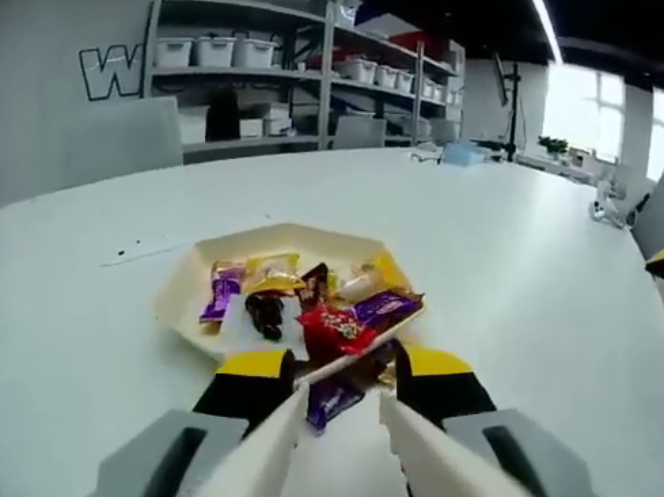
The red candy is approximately 3.3 centimetres in width.
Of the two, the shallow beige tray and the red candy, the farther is the shallow beige tray.
